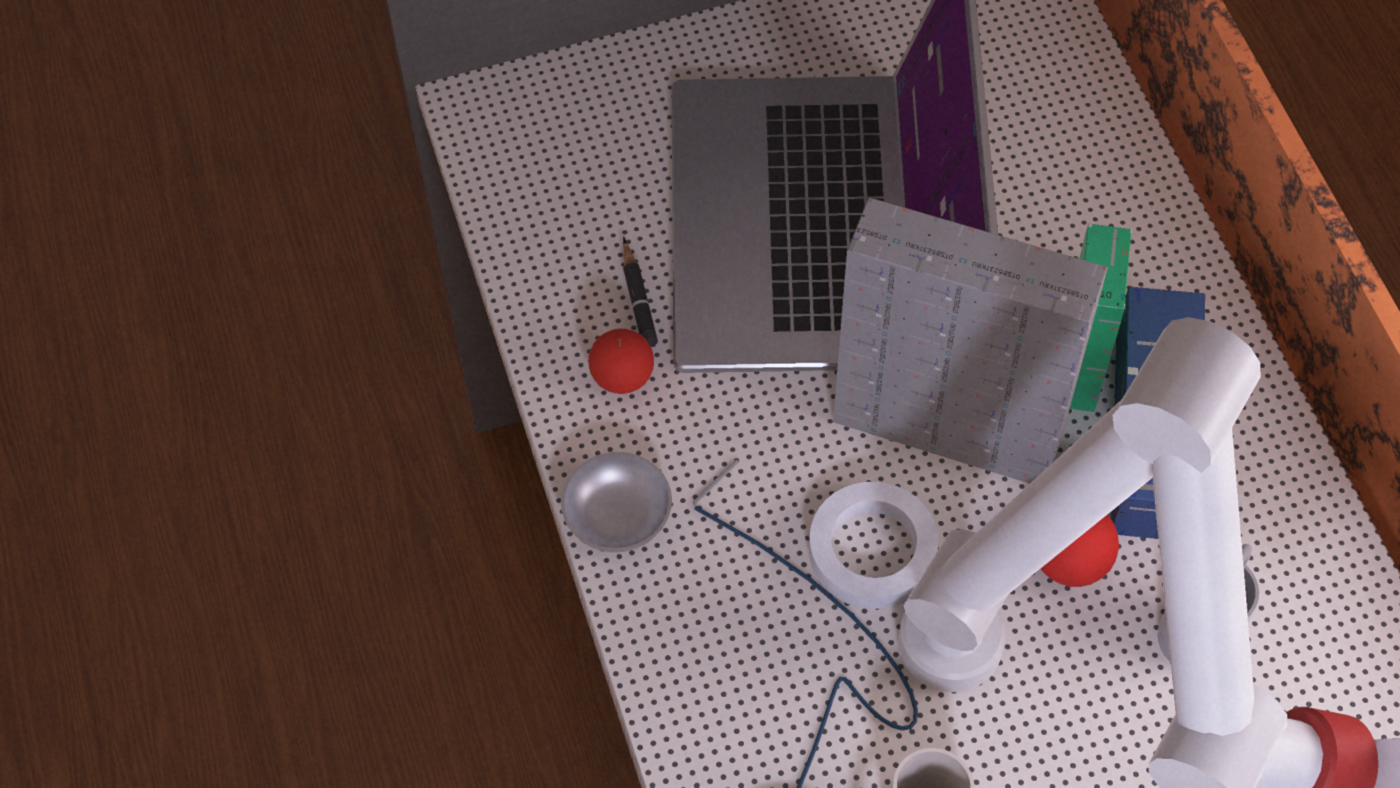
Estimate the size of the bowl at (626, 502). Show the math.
Physical span ≈ 9.8 cm
Opposite edges: (561, 502), (671, 502)
Span in the image = 671 - 561 = 110 px
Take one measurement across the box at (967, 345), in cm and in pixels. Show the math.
Physical span ≈ 20.3 cm
Opposite edges: (842, 309), (1077, 377)
Span in the image = √((1077 - 842)² + (377 - 309)²) = 245 px
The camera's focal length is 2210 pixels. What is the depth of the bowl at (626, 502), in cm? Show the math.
Depth = focal length × physical span / span in the image = 2210 × 9.8 / 110 = 196.9 cm
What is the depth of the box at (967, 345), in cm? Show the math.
Depth = focal length × physical span / span in the image = 2210 × 20.3 / 245 = 183.1 cm
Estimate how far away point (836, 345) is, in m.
2.061
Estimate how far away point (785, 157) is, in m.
2.169
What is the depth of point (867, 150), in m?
2.172
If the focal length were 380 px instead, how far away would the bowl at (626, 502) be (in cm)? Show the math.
Depth = focal length × physical span / span in the image = 380 × 9.8 / 110 = 33.9 cm
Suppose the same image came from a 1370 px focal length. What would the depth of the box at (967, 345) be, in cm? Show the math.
Depth = focal length × physical span / span in the image = 1370 × 20.3 / 245 = 113.5 cm
